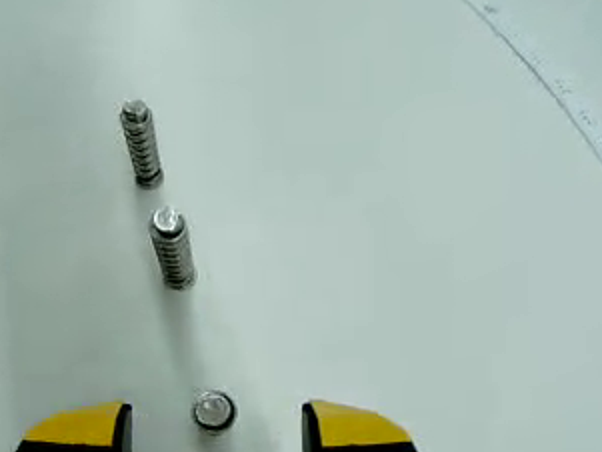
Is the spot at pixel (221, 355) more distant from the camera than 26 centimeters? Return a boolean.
False
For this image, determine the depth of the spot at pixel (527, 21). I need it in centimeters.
42.7 centimeters.
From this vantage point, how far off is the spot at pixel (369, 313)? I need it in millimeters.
216 millimeters.
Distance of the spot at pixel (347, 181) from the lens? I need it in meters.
0.255 meters.
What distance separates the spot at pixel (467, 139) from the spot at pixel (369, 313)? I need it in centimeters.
16.0 centimeters.
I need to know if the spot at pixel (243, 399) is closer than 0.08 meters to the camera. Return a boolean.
False
